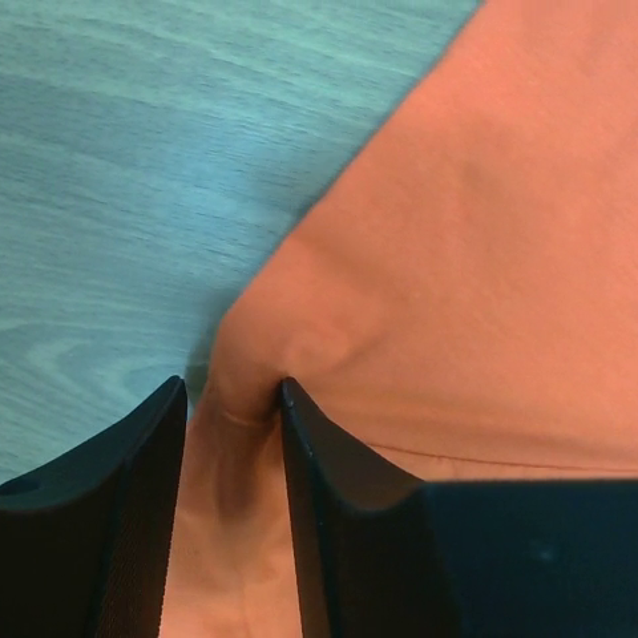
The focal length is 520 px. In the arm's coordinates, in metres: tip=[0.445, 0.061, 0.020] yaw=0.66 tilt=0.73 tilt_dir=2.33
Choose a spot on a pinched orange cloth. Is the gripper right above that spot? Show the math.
Pinched orange cloth: at (468, 302)
Going straight down, the gripper lands at: (233, 380)
Error right in the picture ~ 0.065 m
Error up in the picture ~ 0.023 m
Picture right, in the arm's axes = (cos(yaw), sin(yaw)) = (cos(0.66), sin(0.66)) = (0.790, 0.613)
Picture up, in the arm's axes = (-sin(yaw), cos(yaw)) = (-0.613, 0.790)
Move = error right * picture right + error up * picture up = 0.065 * (0.790, 0.613) + 0.023 * (-0.613, 0.790) = (0.037, 0.058) m
Goal = tip + move = (0.445, 0.061) + (0.037, 0.058) = (0.482, 0.119) m
Distance to move = sqrt(0.037**2 + 0.058**2) = 0.069 m
Lined up (within 0.02 m)? 0.069 >= 0.02, so no
